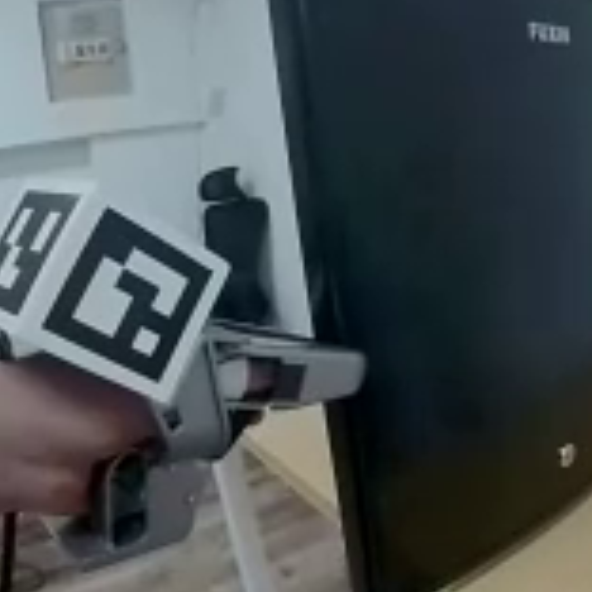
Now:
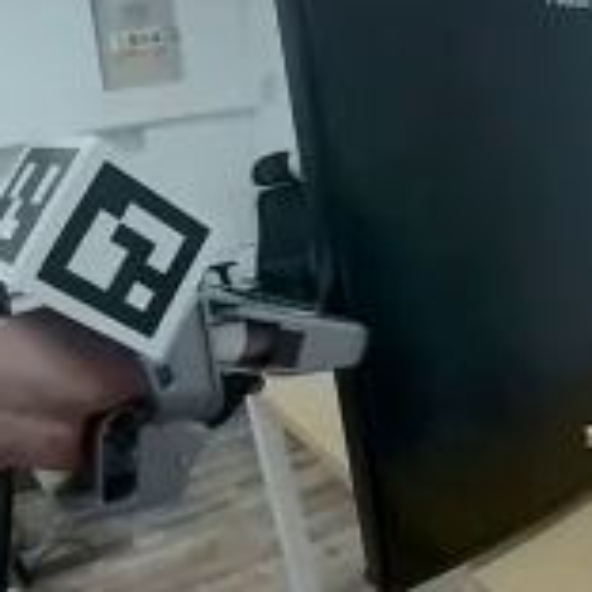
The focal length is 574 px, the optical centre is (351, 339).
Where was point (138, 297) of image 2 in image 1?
[144, 342]
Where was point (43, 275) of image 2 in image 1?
[49, 324]
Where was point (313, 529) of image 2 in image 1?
[270, 548]
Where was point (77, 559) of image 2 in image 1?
[24, 586]
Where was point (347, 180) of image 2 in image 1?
[338, 208]
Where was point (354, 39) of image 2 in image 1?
[352, 69]
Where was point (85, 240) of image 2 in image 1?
[89, 288]
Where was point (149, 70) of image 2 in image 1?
[96, 81]
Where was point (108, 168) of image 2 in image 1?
[109, 215]
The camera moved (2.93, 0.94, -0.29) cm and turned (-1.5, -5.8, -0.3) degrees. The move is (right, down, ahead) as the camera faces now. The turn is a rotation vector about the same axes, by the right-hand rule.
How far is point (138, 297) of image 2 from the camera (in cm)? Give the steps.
In image 1: (144, 342)
Lens distortion: too large to triangulate
Depth by eye ≈ 21.6 cm
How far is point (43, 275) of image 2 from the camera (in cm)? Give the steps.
In image 1: (49, 324)
Lens distortion: too large to triangulate
Depth by eye ≈ 19.4 cm
